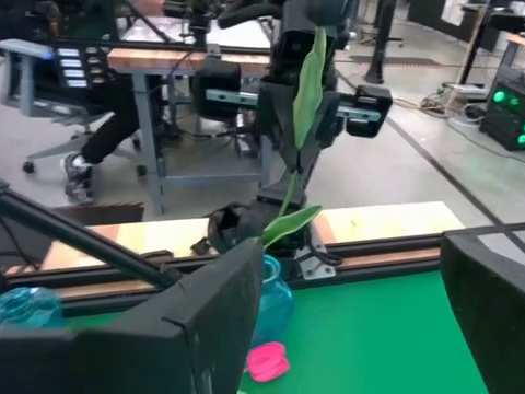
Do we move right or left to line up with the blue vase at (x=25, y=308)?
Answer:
left
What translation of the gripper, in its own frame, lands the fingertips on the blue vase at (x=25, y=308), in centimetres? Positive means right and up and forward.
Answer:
[-31.5, -18.9, 21.1]
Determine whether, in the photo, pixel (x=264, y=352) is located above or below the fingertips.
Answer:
below
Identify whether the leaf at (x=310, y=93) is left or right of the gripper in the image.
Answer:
left
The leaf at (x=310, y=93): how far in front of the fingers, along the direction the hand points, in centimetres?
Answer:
20.8
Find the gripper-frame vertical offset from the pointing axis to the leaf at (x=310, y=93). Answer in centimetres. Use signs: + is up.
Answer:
3.0
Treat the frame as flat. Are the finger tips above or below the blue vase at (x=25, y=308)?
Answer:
above
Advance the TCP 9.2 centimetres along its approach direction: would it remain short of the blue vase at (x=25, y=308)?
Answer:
yep
